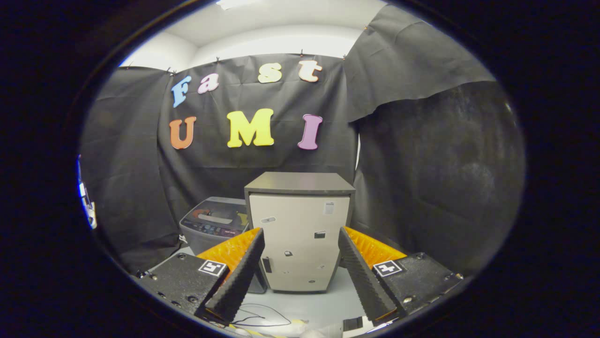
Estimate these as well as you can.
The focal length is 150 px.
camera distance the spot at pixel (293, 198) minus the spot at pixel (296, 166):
-633 millimetres
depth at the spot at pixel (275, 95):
995 millimetres
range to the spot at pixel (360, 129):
954 millimetres
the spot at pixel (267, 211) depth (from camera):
490 millimetres
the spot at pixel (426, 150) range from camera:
422 millimetres
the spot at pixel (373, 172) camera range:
842 millimetres
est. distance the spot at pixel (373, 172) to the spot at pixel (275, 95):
929 millimetres
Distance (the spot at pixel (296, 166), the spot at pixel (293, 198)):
648 millimetres
